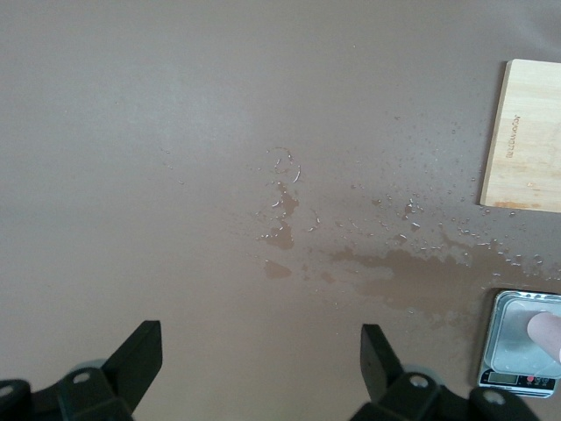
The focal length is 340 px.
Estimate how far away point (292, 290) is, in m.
0.62
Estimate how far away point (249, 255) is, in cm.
61.0
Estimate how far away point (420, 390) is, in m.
0.10
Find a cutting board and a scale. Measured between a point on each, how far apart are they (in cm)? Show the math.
Cutting board: pixel (522, 174), depth: about 57.0 cm
Scale: pixel (517, 366), depth: about 60.4 cm
Gap across the image: about 33.9 cm
Depth gap = 60.4 - 57.0 = 3.4 cm
Total distance = sqrt(gap across the image^2 + depth gap^2) = sqrt(33.9^2 + 3.4^2) = 34.1 cm
